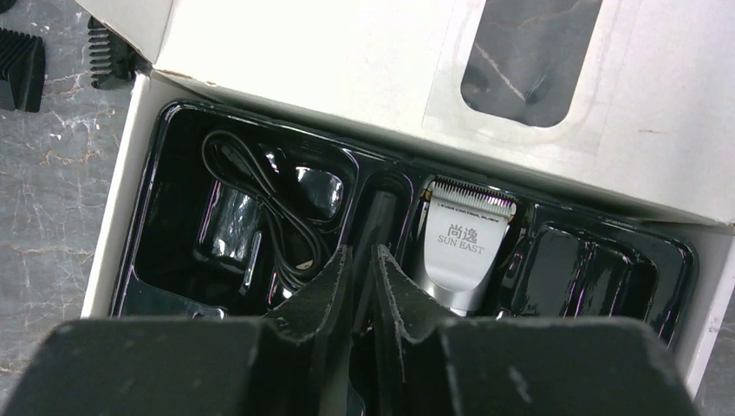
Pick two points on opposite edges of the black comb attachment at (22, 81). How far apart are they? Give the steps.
True span ≈ 5.3 cm
Edge pixels: (22, 33), (22, 109)
Apparent span = 109 - 33 = 76 px
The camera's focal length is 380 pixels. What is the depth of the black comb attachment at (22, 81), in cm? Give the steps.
Distance = focal length * true span / apparent span = 380 * 5.3 / 76 = 26.5 cm
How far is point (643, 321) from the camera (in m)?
0.156
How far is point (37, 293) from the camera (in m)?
0.266
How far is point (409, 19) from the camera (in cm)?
16.1
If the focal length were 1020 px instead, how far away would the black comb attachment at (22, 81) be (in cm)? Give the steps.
Distance = focal length * true span / apparent span = 1020 * 5.3 / 76 = 71.1 cm
